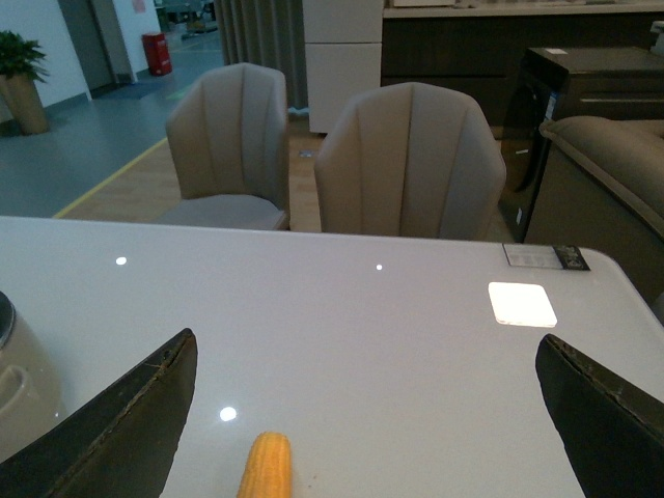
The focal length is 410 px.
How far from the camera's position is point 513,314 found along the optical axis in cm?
63.4

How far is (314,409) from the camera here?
1.599 feet

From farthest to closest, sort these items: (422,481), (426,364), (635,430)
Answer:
(426,364), (422,481), (635,430)

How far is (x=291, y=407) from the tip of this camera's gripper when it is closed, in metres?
0.425

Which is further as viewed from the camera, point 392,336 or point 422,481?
point 392,336

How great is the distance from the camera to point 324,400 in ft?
1.636

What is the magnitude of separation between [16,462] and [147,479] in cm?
2.5

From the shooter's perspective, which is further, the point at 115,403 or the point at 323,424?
the point at 323,424

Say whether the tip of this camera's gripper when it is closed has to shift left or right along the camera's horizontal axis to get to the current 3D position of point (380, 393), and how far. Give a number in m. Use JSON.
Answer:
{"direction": "right", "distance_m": 0.051}

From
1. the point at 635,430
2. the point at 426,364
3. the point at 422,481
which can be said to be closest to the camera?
the point at 635,430

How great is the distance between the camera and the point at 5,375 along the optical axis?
384mm

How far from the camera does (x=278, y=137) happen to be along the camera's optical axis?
128.6 centimetres

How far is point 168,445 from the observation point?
86 mm

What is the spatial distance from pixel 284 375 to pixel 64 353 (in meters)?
0.313

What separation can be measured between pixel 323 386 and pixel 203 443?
0.153 meters

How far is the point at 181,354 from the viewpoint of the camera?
9.0 cm

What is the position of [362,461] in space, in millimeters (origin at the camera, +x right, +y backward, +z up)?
(32, -432, -218)

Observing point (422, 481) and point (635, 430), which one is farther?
point (422, 481)

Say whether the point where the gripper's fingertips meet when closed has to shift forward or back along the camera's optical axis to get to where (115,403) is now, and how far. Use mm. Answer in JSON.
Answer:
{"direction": "back", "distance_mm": 28}

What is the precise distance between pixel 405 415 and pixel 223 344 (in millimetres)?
267

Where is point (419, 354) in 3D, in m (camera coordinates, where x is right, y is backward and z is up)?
(0.120, -0.569, -0.138)

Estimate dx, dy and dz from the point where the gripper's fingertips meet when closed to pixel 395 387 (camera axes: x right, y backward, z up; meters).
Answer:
(0.072, -0.419, -0.146)

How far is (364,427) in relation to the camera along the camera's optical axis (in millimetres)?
467

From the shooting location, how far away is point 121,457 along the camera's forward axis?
2.76 inches

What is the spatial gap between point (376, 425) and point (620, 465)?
425 millimetres

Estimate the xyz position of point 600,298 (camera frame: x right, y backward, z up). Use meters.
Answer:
(0.434, -0.664, -0.072)

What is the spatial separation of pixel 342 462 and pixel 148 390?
40.5 cm
